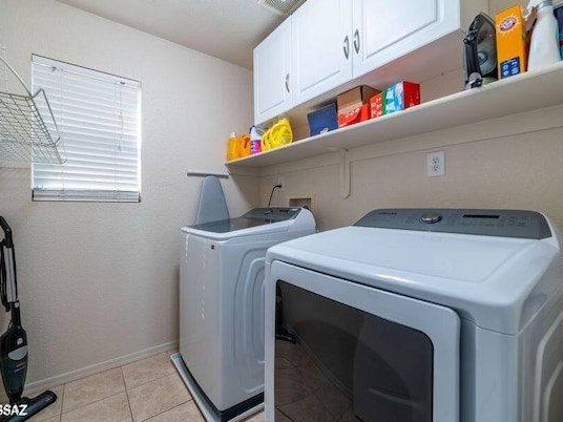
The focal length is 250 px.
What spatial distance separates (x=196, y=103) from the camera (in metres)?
2.28

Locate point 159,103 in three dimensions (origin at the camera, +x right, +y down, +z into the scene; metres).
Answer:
(-1.04, -0.91, 2.08)

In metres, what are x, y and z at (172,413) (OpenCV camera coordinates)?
(-0.65, 1.20, 1.51)

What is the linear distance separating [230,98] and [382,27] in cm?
165

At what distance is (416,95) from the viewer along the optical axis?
1.19 m

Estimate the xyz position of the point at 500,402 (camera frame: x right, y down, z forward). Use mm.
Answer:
(365, 320, 446)

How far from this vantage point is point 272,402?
996 millimetres

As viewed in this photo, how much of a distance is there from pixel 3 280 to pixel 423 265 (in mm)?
2193

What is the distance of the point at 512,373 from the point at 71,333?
235 cm

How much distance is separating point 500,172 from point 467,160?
5.5 inches

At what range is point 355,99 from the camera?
55.2 inches

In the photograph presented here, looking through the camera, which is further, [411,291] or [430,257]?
[430,257]

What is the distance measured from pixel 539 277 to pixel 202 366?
5.51 feet

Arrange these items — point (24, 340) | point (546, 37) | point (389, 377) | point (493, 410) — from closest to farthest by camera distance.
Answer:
point (493, 410) < point (389, 377) < point (546, 37) < point (24, 340)

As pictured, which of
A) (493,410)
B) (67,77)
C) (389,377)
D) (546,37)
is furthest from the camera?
(67,77)

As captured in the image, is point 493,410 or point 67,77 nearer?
point 493,410

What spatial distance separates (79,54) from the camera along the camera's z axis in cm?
176

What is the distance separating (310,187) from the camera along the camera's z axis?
2070 millimetres

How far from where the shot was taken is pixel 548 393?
0.62 m

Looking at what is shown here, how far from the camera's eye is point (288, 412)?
3.08 feet

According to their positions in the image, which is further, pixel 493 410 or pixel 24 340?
pixel 24 340

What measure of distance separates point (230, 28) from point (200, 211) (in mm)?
1509

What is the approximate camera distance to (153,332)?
2070mm
